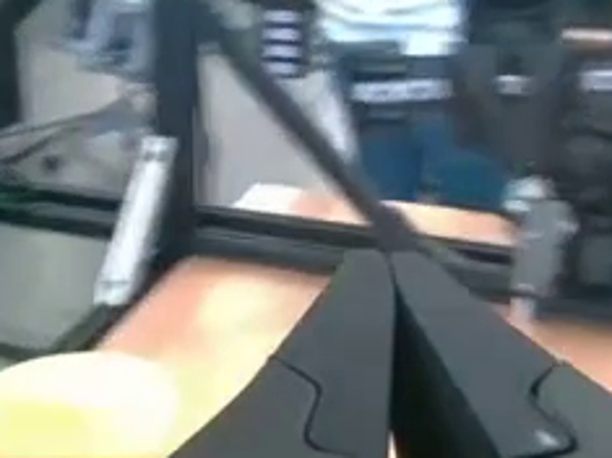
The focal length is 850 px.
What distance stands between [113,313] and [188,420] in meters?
0.17

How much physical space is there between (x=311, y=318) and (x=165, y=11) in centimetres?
65.1

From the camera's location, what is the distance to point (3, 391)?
520 mm

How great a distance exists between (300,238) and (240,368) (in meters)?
0.20

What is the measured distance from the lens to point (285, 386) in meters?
0.07

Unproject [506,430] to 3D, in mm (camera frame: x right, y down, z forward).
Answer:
(15, 15, 65)

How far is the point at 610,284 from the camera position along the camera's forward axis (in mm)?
683

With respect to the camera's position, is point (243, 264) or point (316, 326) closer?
point (316, 326)

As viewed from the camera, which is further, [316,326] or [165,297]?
[165,297]

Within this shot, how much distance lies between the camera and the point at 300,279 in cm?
78.1

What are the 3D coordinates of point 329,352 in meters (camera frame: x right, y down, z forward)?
(0.002, 0.011, 0.077)

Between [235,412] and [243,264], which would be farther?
[243,264]

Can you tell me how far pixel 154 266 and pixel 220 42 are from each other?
208 mm

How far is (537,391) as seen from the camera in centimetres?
7.0

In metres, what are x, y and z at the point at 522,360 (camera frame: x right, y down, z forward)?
(0.019, 0.012, 0.077)

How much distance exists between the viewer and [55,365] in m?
0.55

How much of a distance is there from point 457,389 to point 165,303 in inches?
26.57

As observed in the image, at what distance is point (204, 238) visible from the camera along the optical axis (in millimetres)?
804

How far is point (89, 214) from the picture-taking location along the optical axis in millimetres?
837

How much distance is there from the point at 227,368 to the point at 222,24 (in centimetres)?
28.9

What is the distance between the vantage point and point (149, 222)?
28.46 inches
